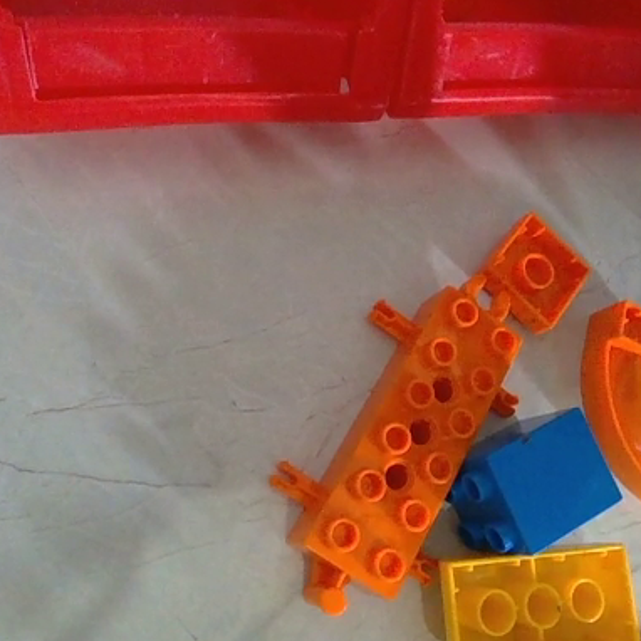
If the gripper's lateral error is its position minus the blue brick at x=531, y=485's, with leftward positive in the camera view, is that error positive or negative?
positive

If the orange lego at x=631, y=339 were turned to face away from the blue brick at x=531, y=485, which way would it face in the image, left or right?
right

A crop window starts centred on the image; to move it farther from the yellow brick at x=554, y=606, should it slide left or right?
left

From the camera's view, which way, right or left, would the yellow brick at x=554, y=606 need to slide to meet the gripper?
left

